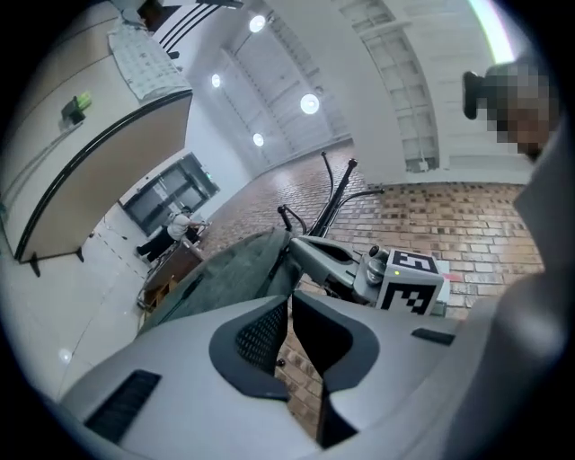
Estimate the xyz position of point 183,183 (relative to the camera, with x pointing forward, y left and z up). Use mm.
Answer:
(3606, 3388, 1451)

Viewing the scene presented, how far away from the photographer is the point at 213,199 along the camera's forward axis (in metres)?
4.259

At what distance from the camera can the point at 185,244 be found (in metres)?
1.353

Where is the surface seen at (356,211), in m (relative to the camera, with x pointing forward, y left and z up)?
(1.037, -0.551, 0.140)

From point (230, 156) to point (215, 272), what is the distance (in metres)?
5.485

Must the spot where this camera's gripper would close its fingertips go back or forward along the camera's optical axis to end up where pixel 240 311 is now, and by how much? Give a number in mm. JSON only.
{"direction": "back", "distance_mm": 36}

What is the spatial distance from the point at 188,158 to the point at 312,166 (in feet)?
13.250

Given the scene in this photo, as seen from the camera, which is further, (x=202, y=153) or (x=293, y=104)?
(x=202, y=153)

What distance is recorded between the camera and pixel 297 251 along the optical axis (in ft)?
0.601

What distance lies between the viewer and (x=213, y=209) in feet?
13.996

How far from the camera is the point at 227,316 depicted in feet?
0.221

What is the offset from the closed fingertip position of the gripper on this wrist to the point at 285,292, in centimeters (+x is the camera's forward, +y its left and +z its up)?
(6.0, 1.3, -3.1)

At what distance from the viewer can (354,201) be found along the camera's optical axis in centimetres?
114.1

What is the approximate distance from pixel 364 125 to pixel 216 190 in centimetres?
470.4

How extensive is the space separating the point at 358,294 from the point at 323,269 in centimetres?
4.7

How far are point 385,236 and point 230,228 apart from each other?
224.7 cm

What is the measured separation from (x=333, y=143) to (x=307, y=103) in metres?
1.307

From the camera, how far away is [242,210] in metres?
2.707

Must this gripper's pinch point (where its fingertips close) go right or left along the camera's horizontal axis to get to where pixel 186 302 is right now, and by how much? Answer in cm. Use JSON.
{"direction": "left", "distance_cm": 14.1}

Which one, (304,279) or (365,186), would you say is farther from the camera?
(365,186)

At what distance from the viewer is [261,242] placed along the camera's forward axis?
0.191 meters

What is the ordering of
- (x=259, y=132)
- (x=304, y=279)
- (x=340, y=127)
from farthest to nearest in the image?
(x=259, y=132) > (x=340, y=127) > (x=304, y=279)

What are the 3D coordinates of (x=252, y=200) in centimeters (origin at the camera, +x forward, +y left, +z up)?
(285.2, 80.1, 60.7)

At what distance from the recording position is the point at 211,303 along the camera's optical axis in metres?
0.126

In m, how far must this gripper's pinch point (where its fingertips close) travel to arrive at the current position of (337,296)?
0.070

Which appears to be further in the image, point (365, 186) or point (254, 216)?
point (254, 216)

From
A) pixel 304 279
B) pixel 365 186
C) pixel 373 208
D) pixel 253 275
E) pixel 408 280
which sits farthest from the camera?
pixel 365 186
